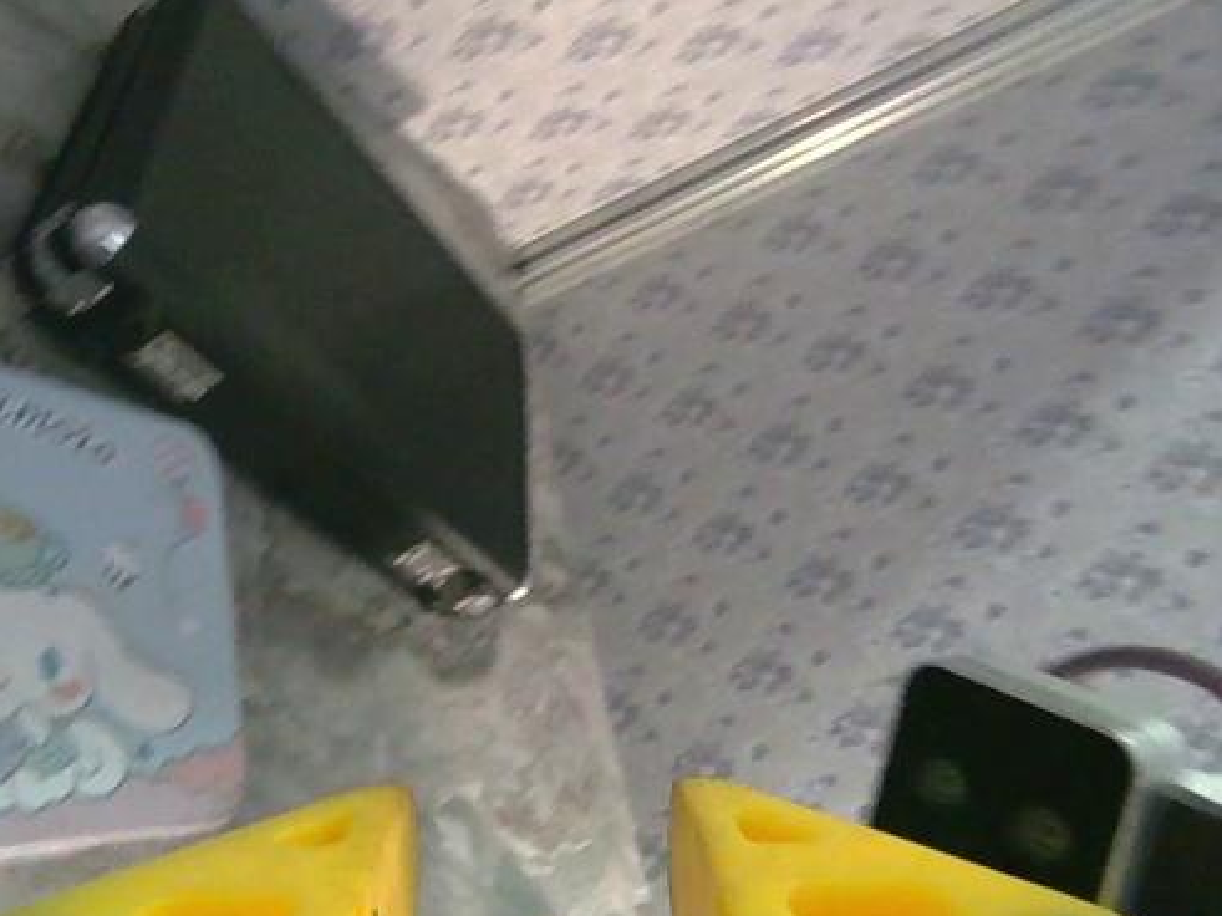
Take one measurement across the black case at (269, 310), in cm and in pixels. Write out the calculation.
Physical size ≈ 30.8 cm
Edge pixels: (85, 101), (518, 592)
Apparent size = sqrt((518 - 85)^2 + (592 - 101)^2) = 655 px
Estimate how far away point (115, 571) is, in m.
0.283
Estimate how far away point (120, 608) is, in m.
0.281
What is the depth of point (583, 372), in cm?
90.8
